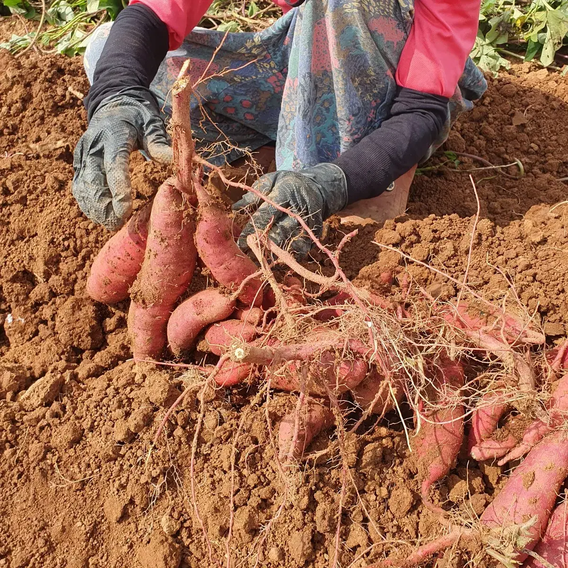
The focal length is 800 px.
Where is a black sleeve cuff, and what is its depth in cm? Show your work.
Location: (394, 144)
Endpoints: (347, 203), (439, 96)
Apparent span = sqrt((439 - 347)**2 + (203 - 96)**2) = 141 px
Real span ~ 19.3 cm
Depth = focal length * real span / apparent span = 800 * 19.3 / 141 = 109.5 cm
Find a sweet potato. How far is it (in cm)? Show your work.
Location: (162, 270)
Endpoints: (144, 357), (178, 192)
Apparent span = sqrt((178 - 144)**2 + (357 - 192)**2) = 168 px
Real span ~ 19.7 cm
Depth = focal length * real span / apparent span = 800 * 19.7 / 168 = 93.8 cm
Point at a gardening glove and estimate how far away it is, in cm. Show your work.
Location: (113, 154)
Endpoints: (91, 219), (142, 88)
Apparent span = sqrt((142 - 91)**2 + (219 - 88)**2) = 141 px
Real span ~ 16.7 cm
Depth = focal length * real span / apparent span = 800 * 16.7 / 141 = 94.8 cm
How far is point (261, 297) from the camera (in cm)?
94.0
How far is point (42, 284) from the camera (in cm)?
103.4
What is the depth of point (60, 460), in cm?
89.1
